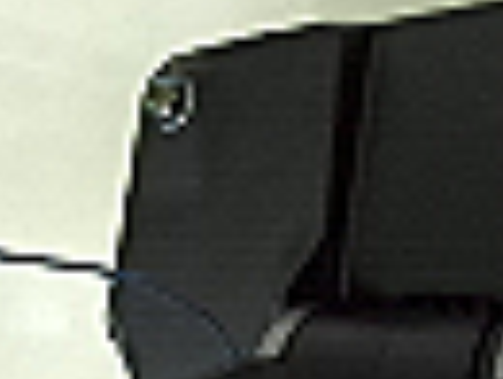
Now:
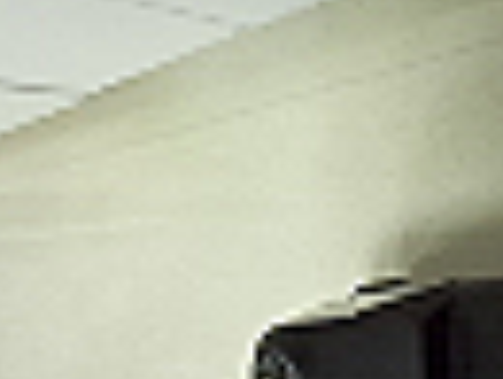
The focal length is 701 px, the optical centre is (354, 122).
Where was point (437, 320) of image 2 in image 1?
[357, 49]
